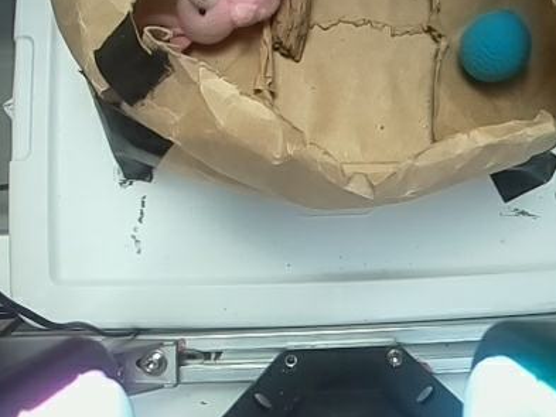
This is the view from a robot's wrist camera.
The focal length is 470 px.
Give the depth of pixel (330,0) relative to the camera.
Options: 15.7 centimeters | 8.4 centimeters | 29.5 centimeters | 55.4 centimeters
29.5 centimeters

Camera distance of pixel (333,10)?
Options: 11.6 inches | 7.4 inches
11.6 inches

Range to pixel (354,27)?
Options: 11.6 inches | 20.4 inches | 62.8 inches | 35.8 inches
11.6 inches

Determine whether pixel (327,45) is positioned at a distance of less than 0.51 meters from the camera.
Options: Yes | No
Yes

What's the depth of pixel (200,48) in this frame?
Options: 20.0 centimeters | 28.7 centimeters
28.7 centimeters

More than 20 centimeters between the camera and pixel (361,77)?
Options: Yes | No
Yes

